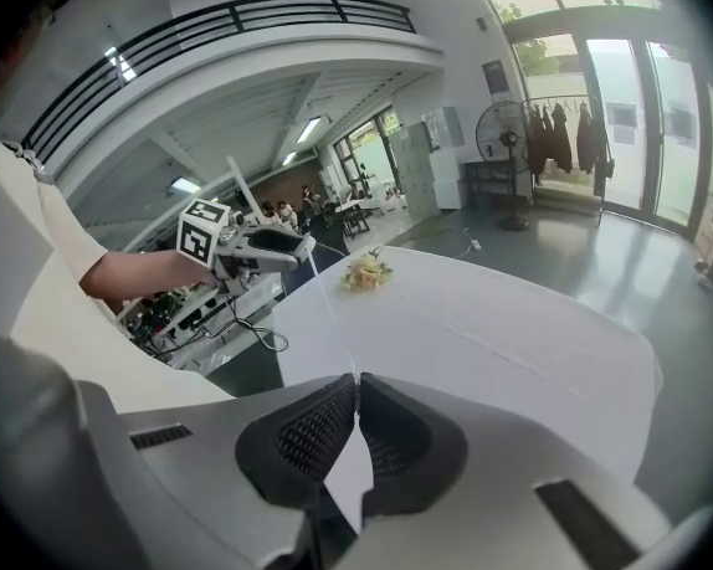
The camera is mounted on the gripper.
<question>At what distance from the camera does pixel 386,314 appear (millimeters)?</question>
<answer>553 millimeters, roughly.</answer>
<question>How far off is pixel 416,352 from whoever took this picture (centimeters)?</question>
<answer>I'd estimate 41.7 centimeters.</answer>
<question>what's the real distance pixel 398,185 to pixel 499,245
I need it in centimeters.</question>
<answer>roughly 348.1 centimeters</answer>
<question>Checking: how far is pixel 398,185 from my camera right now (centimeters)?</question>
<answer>Approximately 444.3 centimeters.</answer>
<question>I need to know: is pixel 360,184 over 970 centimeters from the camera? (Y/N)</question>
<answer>N.</answer>
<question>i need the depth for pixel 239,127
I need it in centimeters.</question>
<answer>It's roughly 218.6 centimeters from the lens.</answer>
